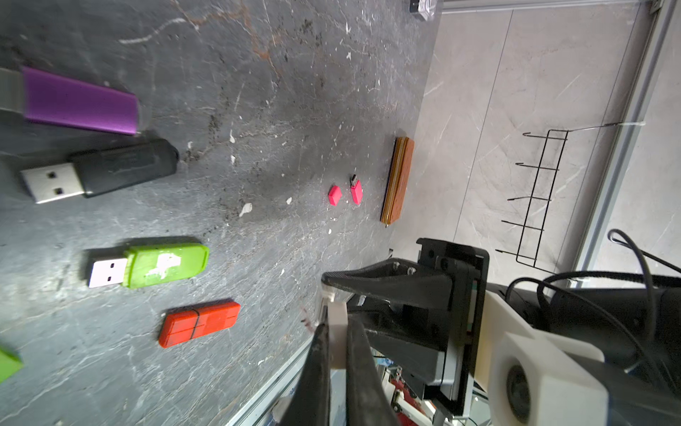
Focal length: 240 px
point (x=612, y=130) distance from lens (millimetres): 583
Euclidean distance point (x=115, y=338) to point (x=557, y=68) (millimetres): 941
nearest pick (point (x=606, y=175), point (x=115, y=338)): point (x=115, y=338)
point (x=606, y=175) to point (x=96, y=257) dist (millimetres): 894
depth at point (x=132, y=26) (millimetres): 101
measured depth of point (x=107, y=27) (millimetres): 95
